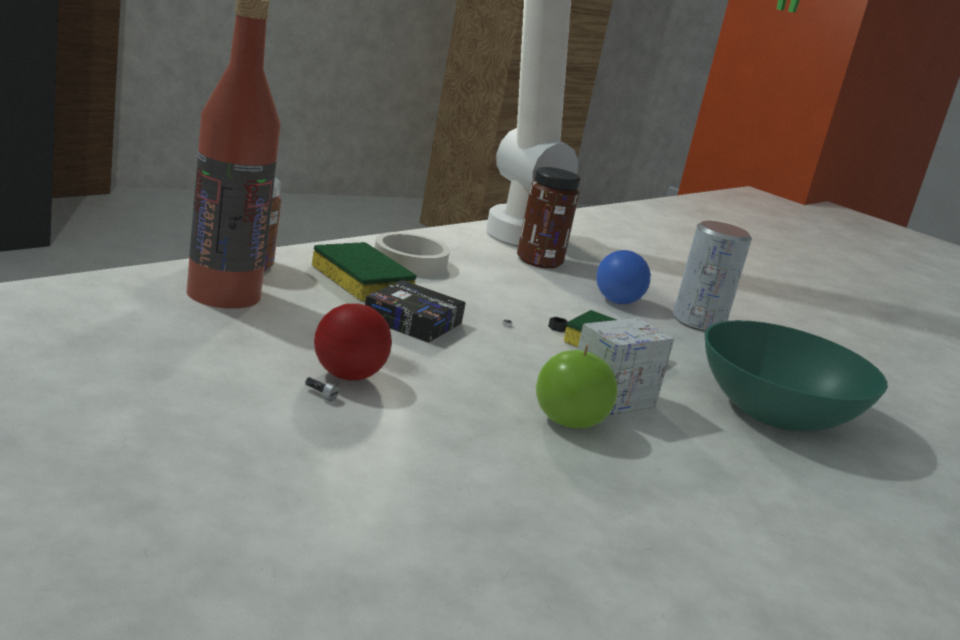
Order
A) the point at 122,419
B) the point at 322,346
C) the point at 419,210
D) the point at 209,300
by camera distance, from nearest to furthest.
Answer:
the point at 122,419 < the point at 322,346 < the point at 209,300 < the point at 419,210

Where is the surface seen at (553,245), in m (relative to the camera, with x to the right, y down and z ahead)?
(0.095, -0.097, 1.333)

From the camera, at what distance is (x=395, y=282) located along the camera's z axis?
114.3 centimetres

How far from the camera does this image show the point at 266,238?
3.430 feet

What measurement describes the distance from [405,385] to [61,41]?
9.760 feet

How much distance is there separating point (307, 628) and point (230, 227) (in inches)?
19.51

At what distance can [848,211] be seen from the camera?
2046 mm

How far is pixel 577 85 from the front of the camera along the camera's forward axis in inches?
159.62

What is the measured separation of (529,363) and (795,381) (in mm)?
291

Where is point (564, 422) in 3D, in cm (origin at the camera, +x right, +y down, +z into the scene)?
(7.5, 9.1, 91.1)

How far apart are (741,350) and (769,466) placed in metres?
0.198

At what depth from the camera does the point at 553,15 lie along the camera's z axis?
130.0cm

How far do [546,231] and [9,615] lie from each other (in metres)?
0.868

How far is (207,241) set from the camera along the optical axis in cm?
101.4

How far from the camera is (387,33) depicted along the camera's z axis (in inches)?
162.22

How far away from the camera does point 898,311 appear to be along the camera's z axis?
57.74 inches

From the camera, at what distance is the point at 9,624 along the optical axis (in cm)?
57.7

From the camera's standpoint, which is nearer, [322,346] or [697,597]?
[697,597]

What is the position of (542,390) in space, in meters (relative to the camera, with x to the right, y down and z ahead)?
(0.055, 0.063, 0.913)

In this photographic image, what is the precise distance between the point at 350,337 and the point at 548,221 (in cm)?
48.8

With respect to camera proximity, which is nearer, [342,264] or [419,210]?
[342,264]

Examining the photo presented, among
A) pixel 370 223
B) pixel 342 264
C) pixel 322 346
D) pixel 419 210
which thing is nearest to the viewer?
pixel 322 346
